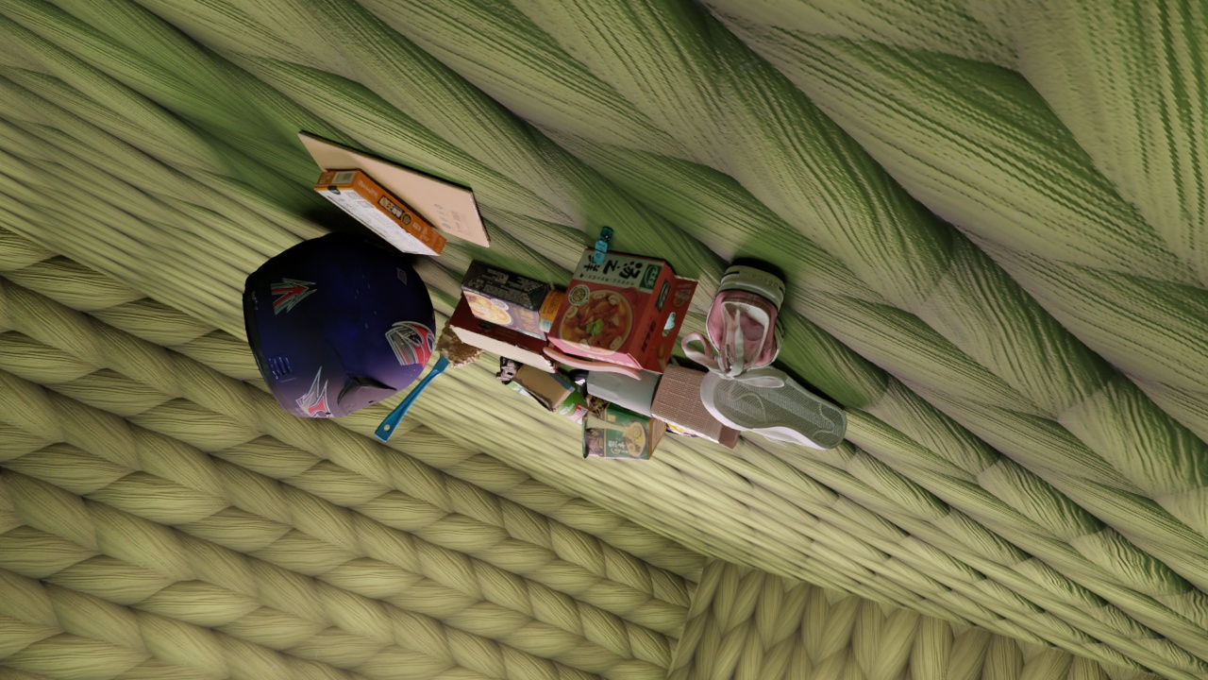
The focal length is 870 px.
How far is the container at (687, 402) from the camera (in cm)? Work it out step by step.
Edges: (652, 400), (740, 434)
Actual size ≈ 13.1 cm
Apparent size = √((740 − 652)² + (434 − 400)²) = 94 px
Distance from the camera = focal length × actual size / apparent size = 870 × 13.1 / 94 = 121.2 cm
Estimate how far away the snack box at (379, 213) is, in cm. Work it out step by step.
Edges: (323, 171), (440, 254)
Actual size ≈ 17.3 cm
Apparent size = √((440 − 323)² + (254 − 171)²) = 143 px
Distance from the camera = focal length × actual size / apparent size = 870 × 17.3 / 143 = 105.3 cm
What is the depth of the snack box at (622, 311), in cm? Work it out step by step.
Edges: (565, 289), (679, 330)
Actual size ≈ 12.9 cm
Apparent size = √((679 − 565)² + (330 − 289)²) = 121 px
Distance from the camera = focal length × actual size / apparent size = 870 × 12.9 / 121 = 92.8 cm
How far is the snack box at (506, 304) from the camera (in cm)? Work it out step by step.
Edges: (461, 283), (540, 309)
Actual size ≈ 11.4 cm
Apparent size = √((540 − 461)² + (309 − 283)²) = 83 px
Distance from the camera = focal length × actual size / apparent size = 870 × 11.4 / 83 = 119.5 cm
